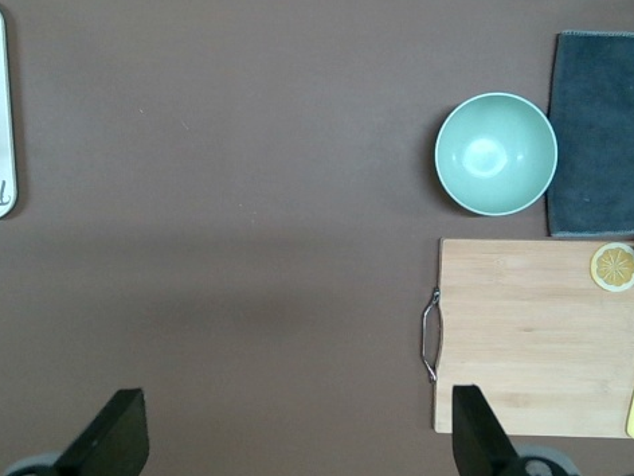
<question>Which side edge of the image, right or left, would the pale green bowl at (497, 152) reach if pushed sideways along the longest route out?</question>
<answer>left</answer>
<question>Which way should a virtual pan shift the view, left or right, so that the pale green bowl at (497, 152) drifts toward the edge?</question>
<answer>left</answer>
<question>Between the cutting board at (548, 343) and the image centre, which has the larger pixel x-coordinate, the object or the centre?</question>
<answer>the object</answer>
